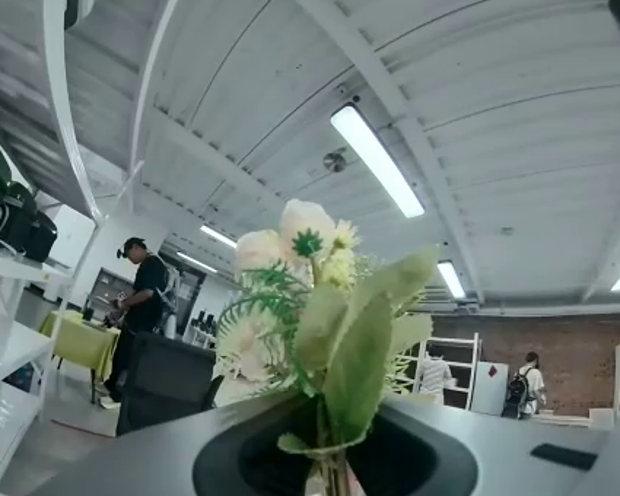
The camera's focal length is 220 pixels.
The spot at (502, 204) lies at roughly 1.8 m from the camera.
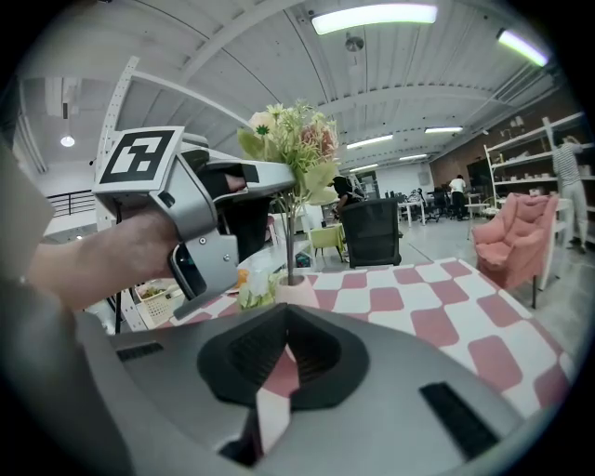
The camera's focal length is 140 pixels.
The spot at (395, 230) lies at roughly 1.0 m from the camera.
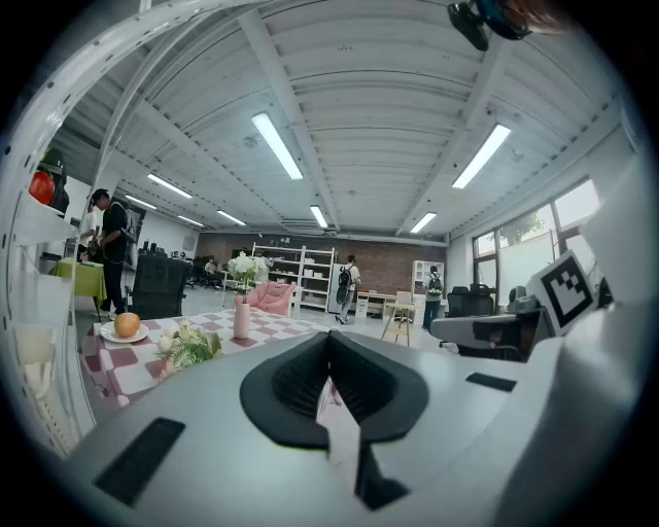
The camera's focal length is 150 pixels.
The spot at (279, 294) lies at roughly 2.3 m from the camera.
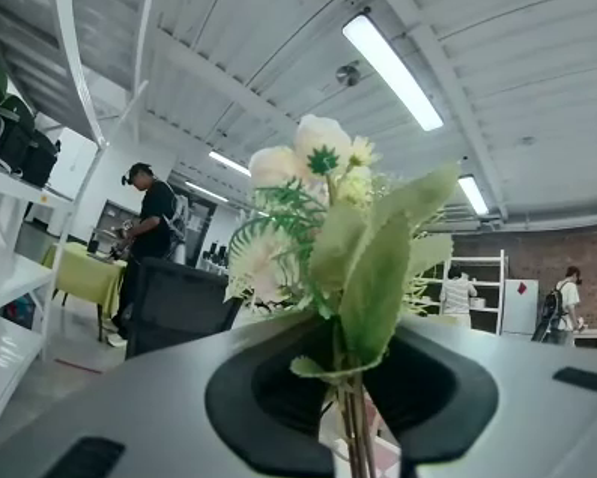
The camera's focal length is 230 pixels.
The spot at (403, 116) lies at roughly 2.0 m from the camera.
